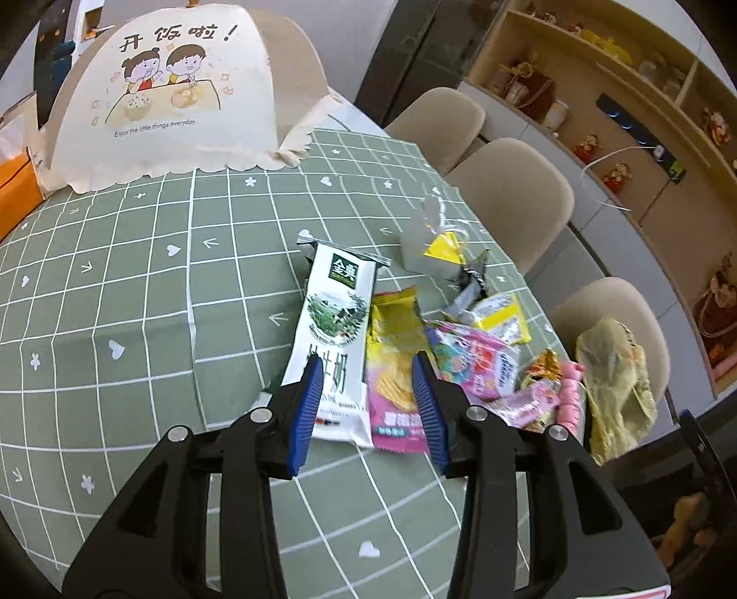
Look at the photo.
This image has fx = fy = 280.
> Can you tell me whether point column 148, row 336 or point column 200, row 259 is closer to the camera?
Point column 148, row 336
> Guess how far point column 458, row 207 is from the lens.
448 millimetres
> For point column 253, row 231 and point column 237, row 375, whose distance to the camera is larger?
Point column 253, row 231
> What distance separates point column 196, row 350 from the camera?
179 millimetres
> Calculate the distance from point column 196, row 350 to point column 200, row 259.
88 millimetres
> How much is the distance from point column 237, row 375 to point column 404, row 522?
164 millimetres
